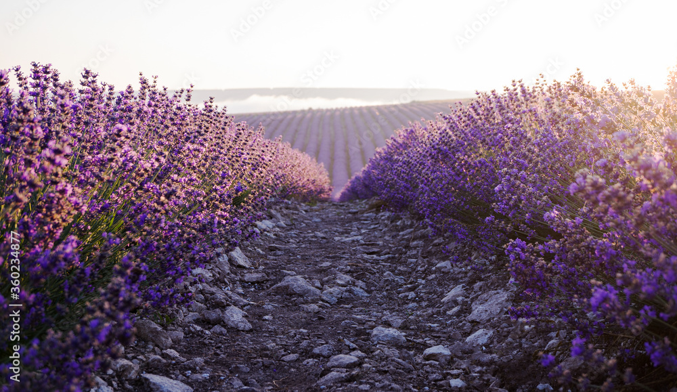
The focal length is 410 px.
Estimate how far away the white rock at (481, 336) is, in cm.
279.3
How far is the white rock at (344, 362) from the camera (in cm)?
248.6
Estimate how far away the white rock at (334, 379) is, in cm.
229.7
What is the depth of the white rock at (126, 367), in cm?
214.8
